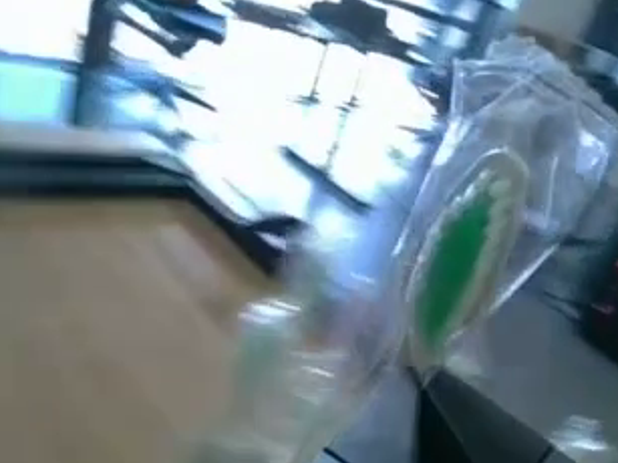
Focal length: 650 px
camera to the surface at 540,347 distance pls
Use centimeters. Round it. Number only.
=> 258
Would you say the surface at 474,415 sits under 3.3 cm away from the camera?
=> No.
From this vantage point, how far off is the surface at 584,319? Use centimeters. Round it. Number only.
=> 283
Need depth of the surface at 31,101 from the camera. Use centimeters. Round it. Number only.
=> 310
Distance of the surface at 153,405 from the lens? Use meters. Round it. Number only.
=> 0.44
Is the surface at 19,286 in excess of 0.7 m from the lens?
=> No.
